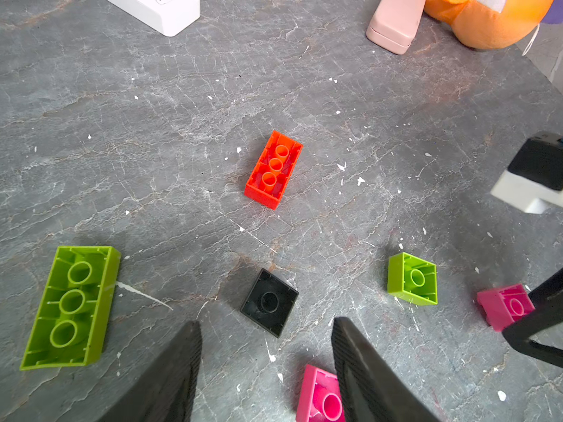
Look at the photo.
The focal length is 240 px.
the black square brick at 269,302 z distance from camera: 169 mm.
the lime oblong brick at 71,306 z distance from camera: 143 mm.
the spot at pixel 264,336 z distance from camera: 179 mm.
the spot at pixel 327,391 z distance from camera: 159 mm.
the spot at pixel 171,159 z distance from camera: 211 mm.
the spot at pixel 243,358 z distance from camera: 170 mm.
